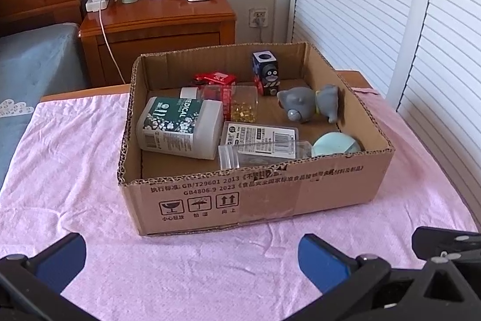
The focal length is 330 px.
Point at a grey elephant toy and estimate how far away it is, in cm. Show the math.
Location: (302, 103)
Edges: (307, 121), (308, 87)
Apparent size = √((308 - 307)² + (121 - 87)²) = 34 px
Physical size ≈ 3.9 cm
Distance from the camera = focal length × physical size / apparent size = 330 × 3.9 / 34 = 37.9 cm
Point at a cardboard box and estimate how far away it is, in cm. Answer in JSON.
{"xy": [169, 193], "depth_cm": 26.4}
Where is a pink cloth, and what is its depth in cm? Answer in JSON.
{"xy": [240, 275], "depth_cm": 27.3}
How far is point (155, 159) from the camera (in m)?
0.358
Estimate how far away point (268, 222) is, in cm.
30.9
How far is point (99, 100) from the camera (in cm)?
47.7
